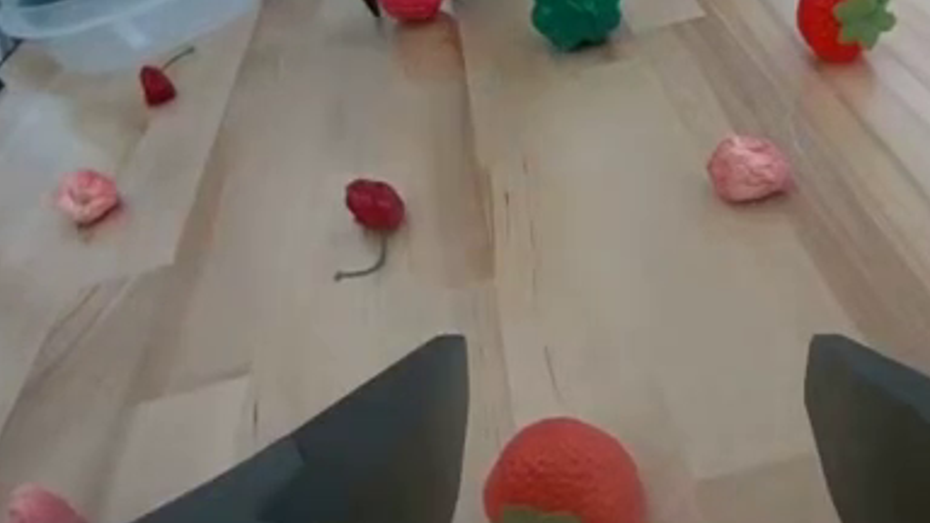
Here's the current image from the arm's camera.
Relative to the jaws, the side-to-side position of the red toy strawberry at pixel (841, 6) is 10.7cm to the right.
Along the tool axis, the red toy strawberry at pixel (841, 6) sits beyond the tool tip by 26.0cm.
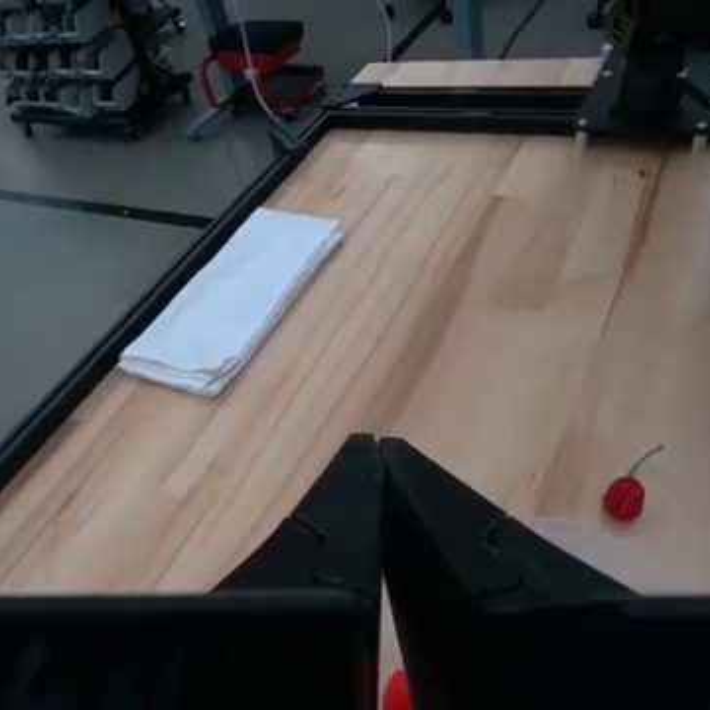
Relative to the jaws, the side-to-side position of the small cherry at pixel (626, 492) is 16.9cm to the right.
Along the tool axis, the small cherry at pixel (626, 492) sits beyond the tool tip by 22.8cm.
